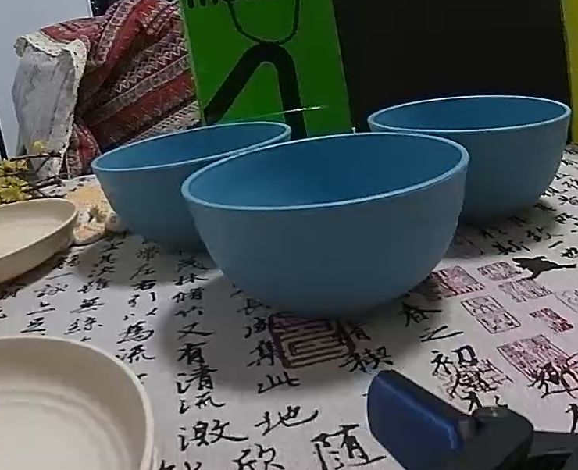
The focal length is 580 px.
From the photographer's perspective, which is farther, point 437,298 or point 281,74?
point 281,74

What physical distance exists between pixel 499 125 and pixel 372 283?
0.27 m

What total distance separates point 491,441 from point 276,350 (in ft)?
0.67

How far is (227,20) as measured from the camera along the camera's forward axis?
0.63 meters

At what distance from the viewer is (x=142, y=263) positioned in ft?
1.37

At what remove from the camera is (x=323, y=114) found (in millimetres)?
691

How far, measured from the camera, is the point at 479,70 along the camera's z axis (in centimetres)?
60.0

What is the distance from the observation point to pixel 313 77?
671 millimetres

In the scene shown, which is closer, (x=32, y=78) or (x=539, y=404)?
(x=539, y=404)

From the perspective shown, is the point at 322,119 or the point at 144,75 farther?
the point at 144,75

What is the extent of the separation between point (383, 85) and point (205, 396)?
497 mm

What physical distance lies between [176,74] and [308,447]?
42.70 inches

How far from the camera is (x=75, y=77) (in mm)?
1022

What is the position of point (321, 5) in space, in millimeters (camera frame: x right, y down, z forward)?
(45, -266, 641)

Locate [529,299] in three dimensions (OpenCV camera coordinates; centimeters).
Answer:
(12.9, 3.3, 29.0)

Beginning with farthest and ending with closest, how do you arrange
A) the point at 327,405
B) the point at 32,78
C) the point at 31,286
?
1. the point at 32,78
2. the point at 31,286
3. the point at 327,405

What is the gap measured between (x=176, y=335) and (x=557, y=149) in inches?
10.71

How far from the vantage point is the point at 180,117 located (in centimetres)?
121.2

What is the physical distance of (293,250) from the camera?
0.827 feet

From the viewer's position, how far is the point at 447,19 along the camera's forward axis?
0.59 metres

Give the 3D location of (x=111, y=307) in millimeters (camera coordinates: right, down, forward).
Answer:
(-110, 46, 350)

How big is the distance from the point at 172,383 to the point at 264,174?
0.515 ft

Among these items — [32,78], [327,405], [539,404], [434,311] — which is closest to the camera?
[539,404]
